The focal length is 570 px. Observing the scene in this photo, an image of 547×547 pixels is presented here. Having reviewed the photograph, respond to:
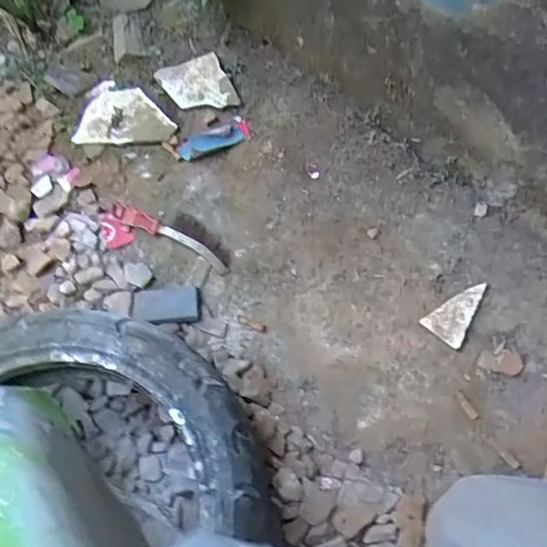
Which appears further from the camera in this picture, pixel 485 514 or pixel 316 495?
pixel 316 495

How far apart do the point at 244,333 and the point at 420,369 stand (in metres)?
0.24

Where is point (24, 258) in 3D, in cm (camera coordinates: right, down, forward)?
(-39.7, -2.4, 90.6)

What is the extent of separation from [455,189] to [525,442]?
0.35 m

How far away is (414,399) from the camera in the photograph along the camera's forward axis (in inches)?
28.85

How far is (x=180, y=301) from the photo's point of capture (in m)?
0.81

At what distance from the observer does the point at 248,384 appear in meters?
0.76

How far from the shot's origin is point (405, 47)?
726mm

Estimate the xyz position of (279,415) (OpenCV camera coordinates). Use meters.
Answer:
(0.008, 0.188, 0.751)

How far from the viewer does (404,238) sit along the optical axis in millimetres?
817

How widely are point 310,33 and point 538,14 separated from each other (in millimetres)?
377

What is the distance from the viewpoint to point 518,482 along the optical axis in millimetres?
595

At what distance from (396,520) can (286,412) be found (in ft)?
0.61

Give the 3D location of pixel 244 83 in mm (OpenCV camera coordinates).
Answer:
(-48, -320, 957)

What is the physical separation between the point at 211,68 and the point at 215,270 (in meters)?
0.38

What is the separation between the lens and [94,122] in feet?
3.29

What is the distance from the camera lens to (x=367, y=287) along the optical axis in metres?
0.81

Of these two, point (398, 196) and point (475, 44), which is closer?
point (475, 44)

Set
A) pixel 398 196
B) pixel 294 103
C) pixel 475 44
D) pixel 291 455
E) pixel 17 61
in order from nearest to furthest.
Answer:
1. pixel 475 44
2. pixel 291 455
3. pixel 398 196
4. pixel 294 103
5. pixel 17 61

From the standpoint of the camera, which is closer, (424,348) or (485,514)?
(485,514)

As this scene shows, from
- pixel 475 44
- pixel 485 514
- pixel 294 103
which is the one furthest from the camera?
pixel 294 103

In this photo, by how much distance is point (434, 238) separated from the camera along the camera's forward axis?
0.80 m

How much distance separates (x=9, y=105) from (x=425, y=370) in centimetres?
87.5
